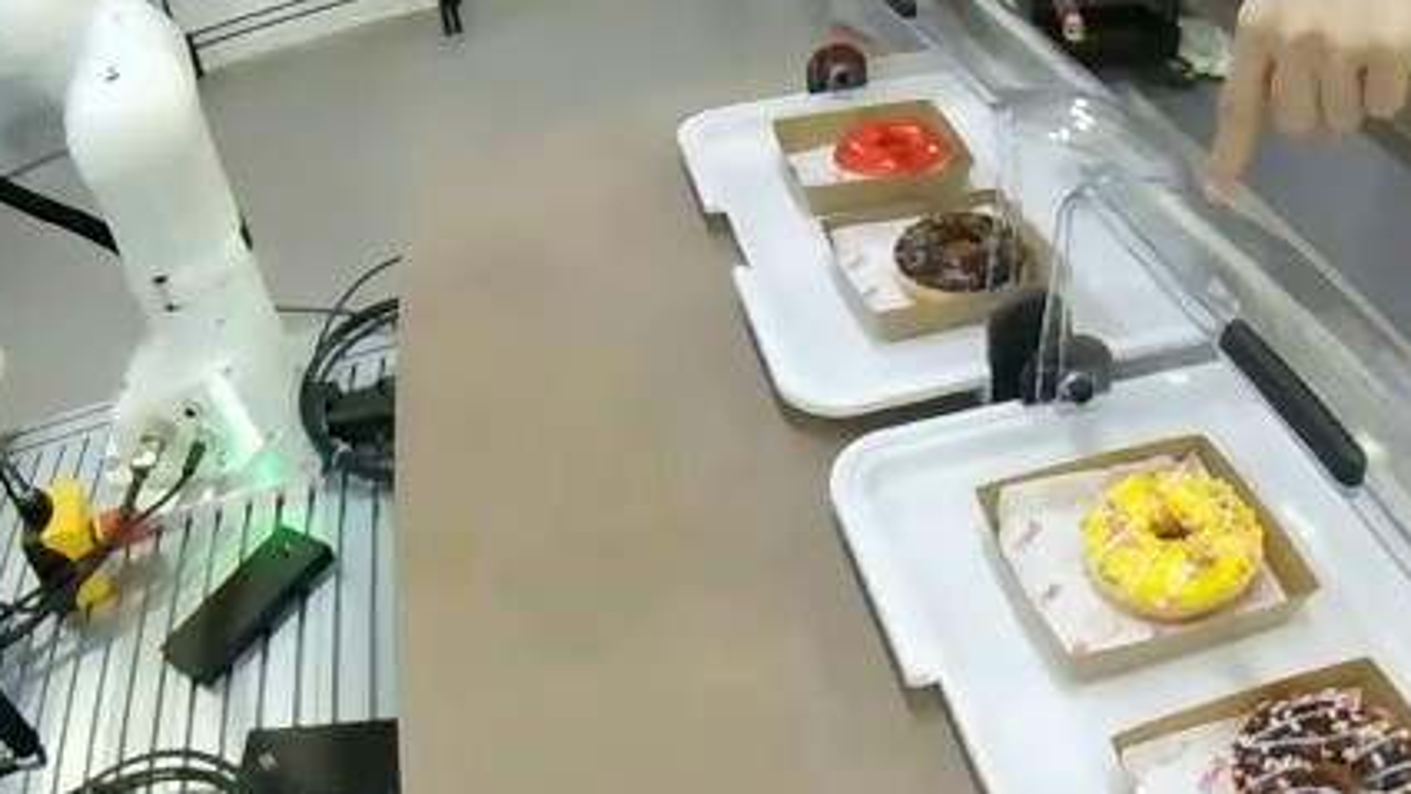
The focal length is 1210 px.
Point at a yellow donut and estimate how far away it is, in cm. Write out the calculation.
Location: (1170, 536)
Edges: (1087, 544), (1263, 544)
Size in the image = 1263 - 1087 = 176 px
Physical size ≈ 9.3 cm
Distance from the camera = focal length · physical size / size in the image = 1210 · 9.3 / 176 = 63.9 cm
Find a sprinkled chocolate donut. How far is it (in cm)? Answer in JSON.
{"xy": [964, 254], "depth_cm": 83.5}
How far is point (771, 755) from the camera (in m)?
0.572
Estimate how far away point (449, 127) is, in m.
3.137
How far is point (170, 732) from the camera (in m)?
0.764
